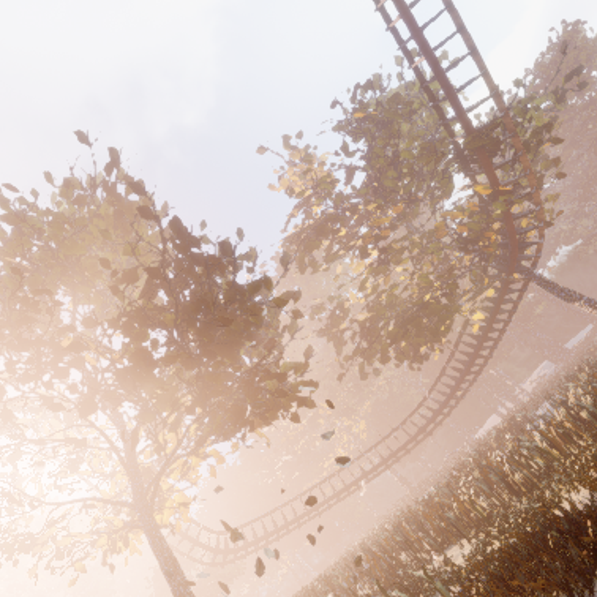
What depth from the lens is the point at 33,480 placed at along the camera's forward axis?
13944 millimetres

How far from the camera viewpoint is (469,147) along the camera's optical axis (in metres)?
23.0

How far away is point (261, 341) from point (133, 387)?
3.14m

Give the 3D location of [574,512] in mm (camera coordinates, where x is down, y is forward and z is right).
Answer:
(3161, 7678, 3917)

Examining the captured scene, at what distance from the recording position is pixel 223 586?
38.3 ft

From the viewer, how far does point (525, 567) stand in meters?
7.03

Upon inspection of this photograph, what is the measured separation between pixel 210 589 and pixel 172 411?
3584cm

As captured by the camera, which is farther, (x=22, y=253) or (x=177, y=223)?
(x=22, y=253)

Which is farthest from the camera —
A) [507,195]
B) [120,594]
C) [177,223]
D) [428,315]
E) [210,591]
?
[120,594]

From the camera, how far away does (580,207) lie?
88.7 m

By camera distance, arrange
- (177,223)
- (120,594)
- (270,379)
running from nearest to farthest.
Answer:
(177,223)
(270,379)
(120,594)

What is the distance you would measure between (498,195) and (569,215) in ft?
241

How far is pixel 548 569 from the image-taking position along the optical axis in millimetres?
6175

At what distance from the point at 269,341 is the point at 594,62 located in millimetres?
74030

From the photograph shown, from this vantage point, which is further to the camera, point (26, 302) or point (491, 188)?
point (491, 188)

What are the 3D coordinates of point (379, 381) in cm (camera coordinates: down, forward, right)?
(953, 5727, 854)

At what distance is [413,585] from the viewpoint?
13075mm

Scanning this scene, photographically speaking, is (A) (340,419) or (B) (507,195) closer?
(B) (507,195)

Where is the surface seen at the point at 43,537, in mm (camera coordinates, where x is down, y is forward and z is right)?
(6150, 11423, -6567)

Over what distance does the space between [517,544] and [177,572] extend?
697 cm

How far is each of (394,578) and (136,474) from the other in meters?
9.20

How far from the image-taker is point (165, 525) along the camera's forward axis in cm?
1479

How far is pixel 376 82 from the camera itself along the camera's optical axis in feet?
95.3
